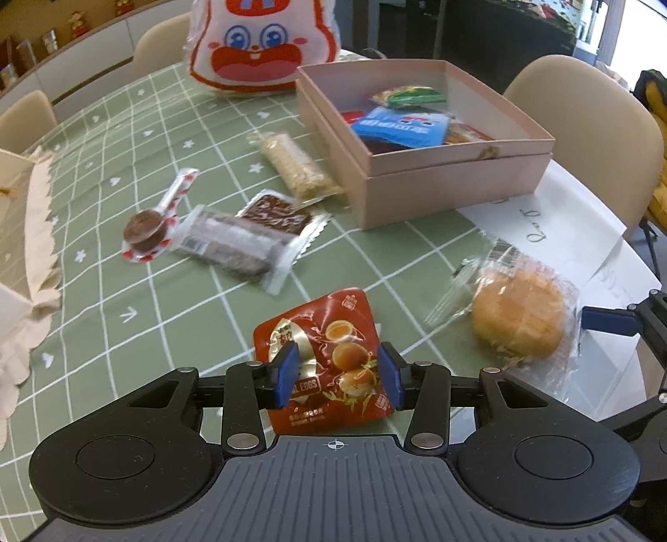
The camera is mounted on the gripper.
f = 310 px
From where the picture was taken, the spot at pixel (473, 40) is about 149cm away.
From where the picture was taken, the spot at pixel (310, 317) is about 15cm away.
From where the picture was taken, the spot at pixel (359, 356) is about 14cm away.
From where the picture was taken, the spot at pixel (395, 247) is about 23cm away.
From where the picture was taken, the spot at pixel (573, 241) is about 23cm away.
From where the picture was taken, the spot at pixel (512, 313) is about 16cm away.
